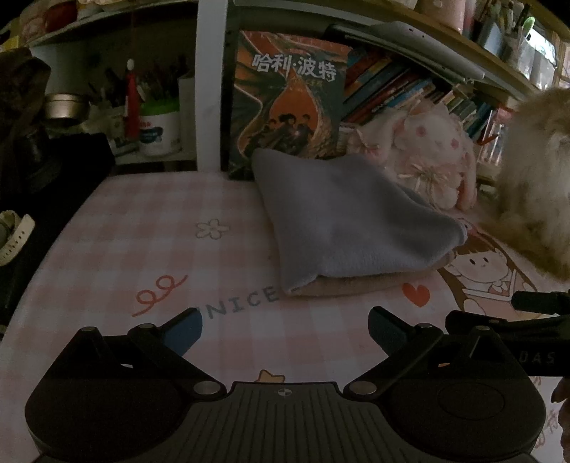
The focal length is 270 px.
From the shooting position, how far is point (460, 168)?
0.371 m

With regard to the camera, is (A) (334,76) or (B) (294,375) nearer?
(B) (294,375)

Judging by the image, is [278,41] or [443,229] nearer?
[443,229]

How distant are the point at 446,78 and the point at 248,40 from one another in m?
0.374

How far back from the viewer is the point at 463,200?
405 mm

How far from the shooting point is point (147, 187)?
0.359 metres

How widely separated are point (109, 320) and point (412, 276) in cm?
30.0

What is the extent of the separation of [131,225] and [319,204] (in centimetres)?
22.4

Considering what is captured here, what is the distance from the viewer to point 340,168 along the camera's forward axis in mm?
333

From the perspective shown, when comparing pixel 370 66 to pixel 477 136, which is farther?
pixel 477 136

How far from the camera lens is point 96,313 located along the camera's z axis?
18.8 centimetres

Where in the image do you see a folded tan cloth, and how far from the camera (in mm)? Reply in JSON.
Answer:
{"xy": [360, 281], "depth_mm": 237}

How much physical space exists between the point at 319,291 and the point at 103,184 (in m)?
0.386

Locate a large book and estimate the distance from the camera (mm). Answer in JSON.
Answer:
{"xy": [288, 95], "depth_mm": 335}

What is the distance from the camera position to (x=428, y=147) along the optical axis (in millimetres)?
361

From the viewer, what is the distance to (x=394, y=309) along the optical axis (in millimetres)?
235

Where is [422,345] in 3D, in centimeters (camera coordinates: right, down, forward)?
(4.5, 3.3, 7.5)

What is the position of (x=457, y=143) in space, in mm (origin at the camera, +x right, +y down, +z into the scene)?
(284, -168, 349)

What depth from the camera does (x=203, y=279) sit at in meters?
0.239

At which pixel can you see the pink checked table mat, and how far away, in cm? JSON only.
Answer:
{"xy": [160, 256], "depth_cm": 25.4}

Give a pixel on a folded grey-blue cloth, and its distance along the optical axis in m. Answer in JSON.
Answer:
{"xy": [341, 221], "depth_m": 0.236}
